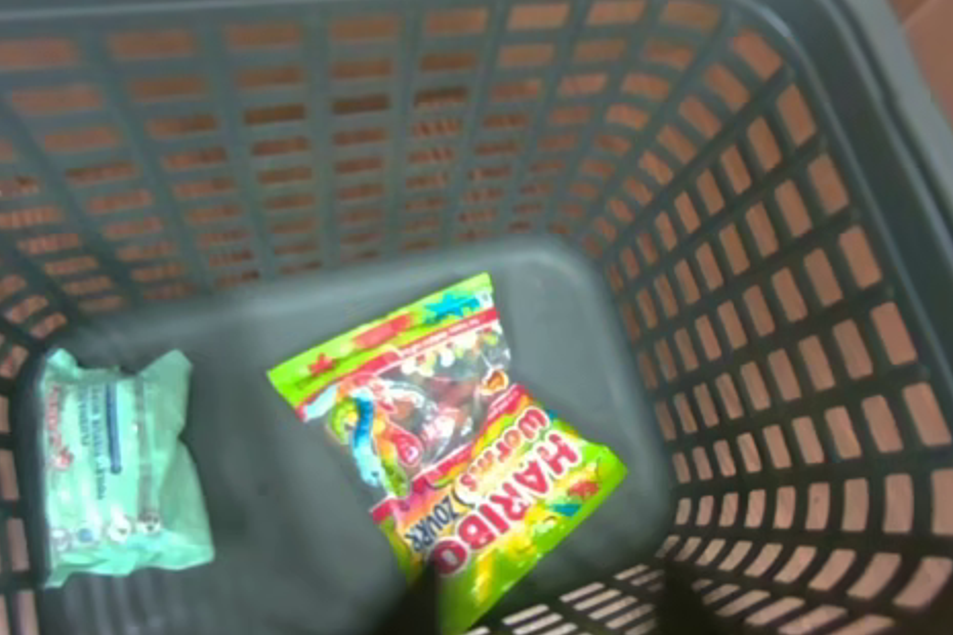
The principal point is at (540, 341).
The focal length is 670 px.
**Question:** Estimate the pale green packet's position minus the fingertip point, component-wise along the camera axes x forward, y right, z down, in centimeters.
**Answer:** 23.4, -20.6, 4.5

